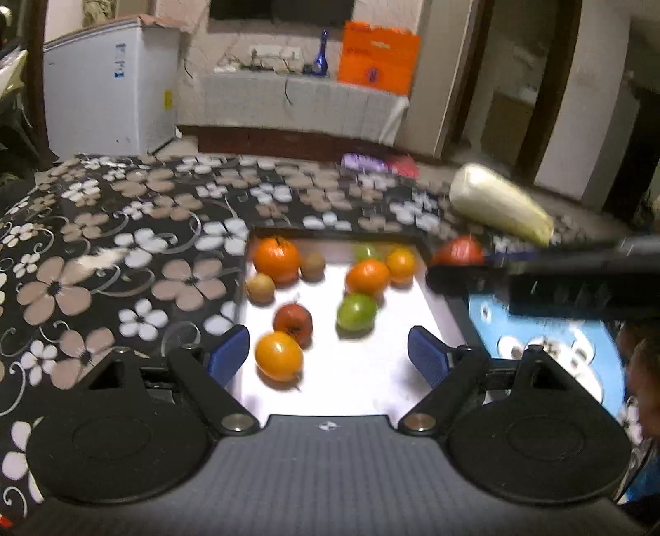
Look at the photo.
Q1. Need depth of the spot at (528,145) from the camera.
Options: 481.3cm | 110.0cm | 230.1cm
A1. 230.1cm

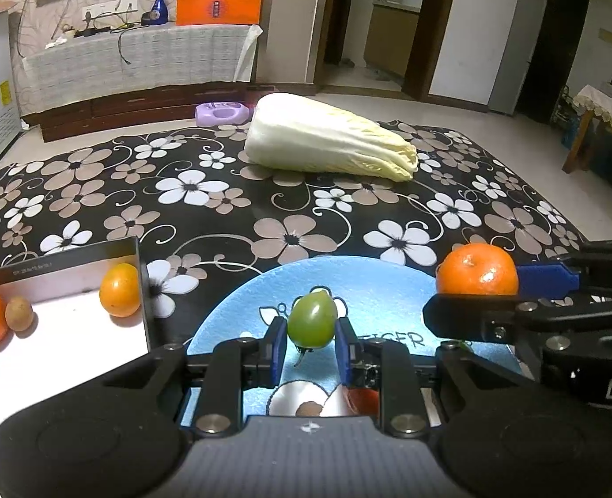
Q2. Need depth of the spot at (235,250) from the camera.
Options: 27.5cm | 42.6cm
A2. 27.5cm

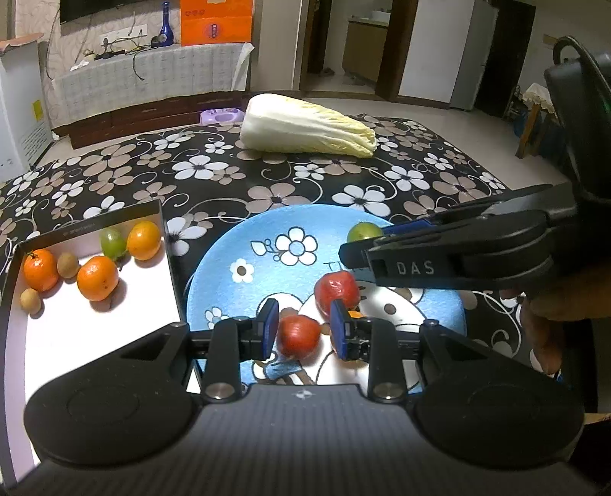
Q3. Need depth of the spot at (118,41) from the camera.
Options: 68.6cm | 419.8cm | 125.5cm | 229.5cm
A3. 125.5cm

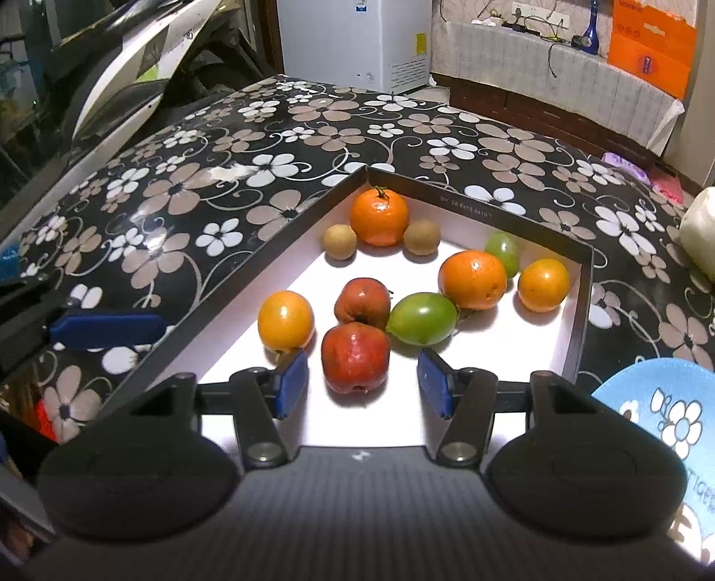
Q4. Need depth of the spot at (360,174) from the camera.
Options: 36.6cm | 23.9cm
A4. 23.9cm

